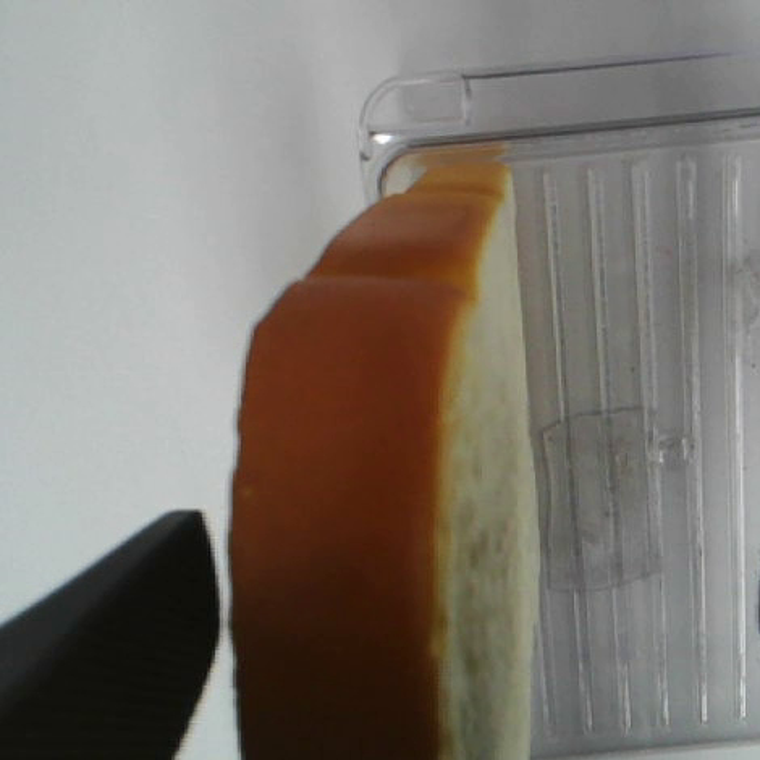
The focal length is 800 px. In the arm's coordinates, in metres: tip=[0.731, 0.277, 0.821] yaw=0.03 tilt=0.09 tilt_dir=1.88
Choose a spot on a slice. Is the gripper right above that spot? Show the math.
Slice: at (385, 534)
Going straight down, the gripper lands at: (490, 378)
Gap right in the picture ≈ -0.010 m
Gap up in the picture ≈ 0.026 m, after correcting for the viewing angle (in raw pixels, the point is below the landing spot)
Picture right, in the arm's axes = (cos(yaw), sin(yaw)) = (cos(0.03), sin(0.03)) = (1.000, 0.030)
Picture up, in the arm's axes = (-sin(yaw), cos(yaw)) = (-0.030, 1.000)
Move = gap right * picture right + gap up * picture up = -0.010 * (1.000, 0.030) + 0.026 * (-0.030, 1.000) = (-0.011, 0.026) m
New position = tip + move = (0.731, 0.277) + (-0.011, 0.026) = (0.720, 0.303) m
Distance to move = sqrt((-0.011)^2 + 0.026^2) = 0.028 m
Lined up (within 0.02 m)? 0.028 >= 0.02, so no
